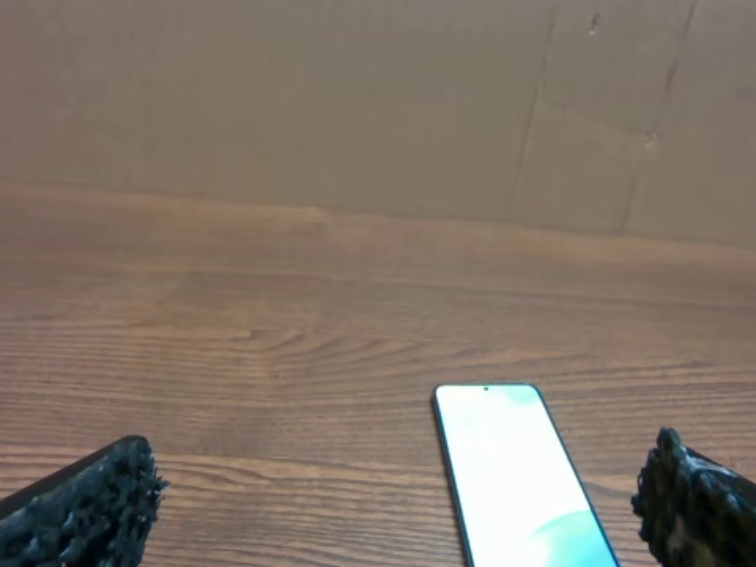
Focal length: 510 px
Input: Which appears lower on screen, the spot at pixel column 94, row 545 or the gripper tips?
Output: the spot at pixel column 94, row 545
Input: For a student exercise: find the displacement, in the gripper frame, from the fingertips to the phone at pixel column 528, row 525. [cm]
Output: 6.4 cm right; 16.0 cm down; 11.5 cm forward
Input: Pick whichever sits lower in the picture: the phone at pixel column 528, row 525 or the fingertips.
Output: the phone at pixel column 528, row 525
